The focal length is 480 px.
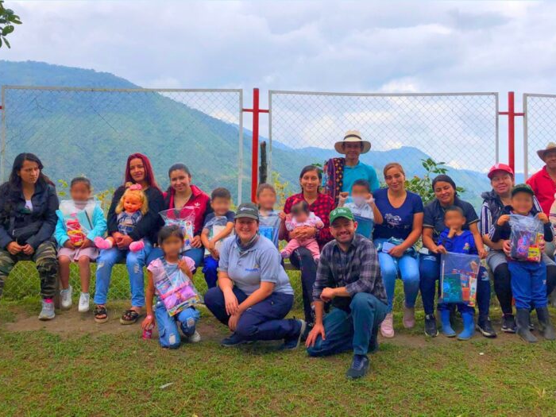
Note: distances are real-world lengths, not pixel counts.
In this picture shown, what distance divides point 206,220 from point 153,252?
1.84 feet

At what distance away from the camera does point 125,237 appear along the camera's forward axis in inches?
179

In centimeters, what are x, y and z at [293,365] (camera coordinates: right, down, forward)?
(12, 114, 351)

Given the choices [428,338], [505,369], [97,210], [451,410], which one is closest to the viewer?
[451,410]

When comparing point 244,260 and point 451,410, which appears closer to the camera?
point 451,410

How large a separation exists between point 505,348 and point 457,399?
1023 millimetres

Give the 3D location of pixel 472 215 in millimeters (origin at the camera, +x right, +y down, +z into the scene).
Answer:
(1774, 65, 4302)

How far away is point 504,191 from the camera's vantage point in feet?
14.4

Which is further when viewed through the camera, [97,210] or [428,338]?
[97,210]

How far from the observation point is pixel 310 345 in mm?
3656

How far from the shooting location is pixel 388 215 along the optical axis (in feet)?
14.6

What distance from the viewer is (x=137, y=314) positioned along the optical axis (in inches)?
176

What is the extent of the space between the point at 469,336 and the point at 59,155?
4989 mm

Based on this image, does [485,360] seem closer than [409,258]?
Yes

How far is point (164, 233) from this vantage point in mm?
4131

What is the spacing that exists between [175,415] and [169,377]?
47 centimetres

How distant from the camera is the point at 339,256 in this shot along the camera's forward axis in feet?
12.1

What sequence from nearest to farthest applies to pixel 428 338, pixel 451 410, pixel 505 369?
pixel 451 410, pixel 505 369, pixel 428 338

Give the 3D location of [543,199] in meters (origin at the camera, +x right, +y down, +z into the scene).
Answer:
(2.74, -0.09, 4.80)

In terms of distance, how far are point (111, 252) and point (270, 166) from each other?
5.90 ft

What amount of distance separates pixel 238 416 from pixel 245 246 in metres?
1.36

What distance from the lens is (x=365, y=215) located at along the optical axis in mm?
4366

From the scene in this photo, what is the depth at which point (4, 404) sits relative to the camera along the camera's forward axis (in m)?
3.11
